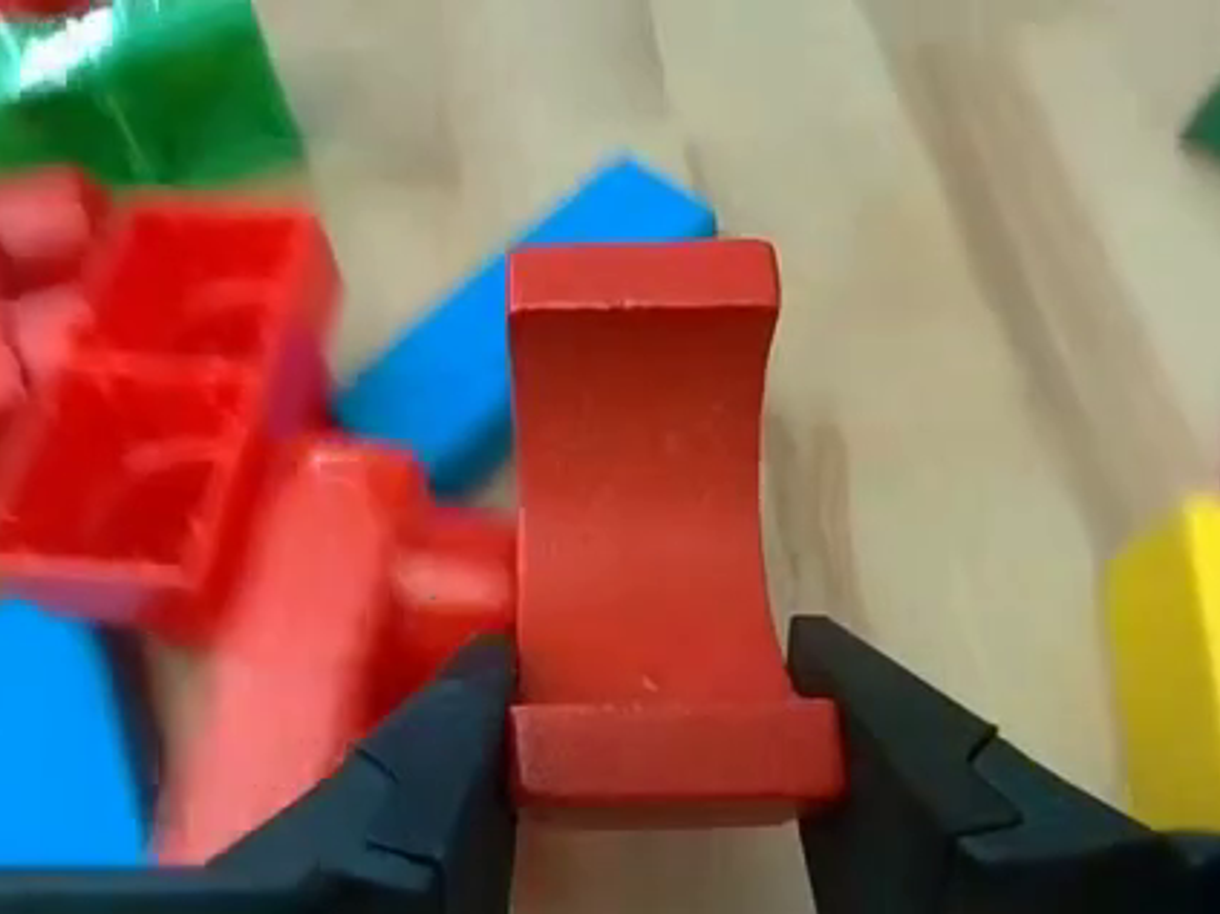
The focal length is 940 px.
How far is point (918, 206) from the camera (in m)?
0.18
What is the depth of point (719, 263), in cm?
9.8
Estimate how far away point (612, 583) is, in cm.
9.8
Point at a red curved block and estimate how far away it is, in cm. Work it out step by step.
Location: (292, 707)
Opposite edges: (217, 634), (374, 690)
Span in pixels = √((374 - 217)² + (690 - 634)²) = 167 px
Actual span ≈ 2.1 cm
Depth = focal length × actual span / span in pixels = 940 × 2.1 / 167 = 11.8 cm
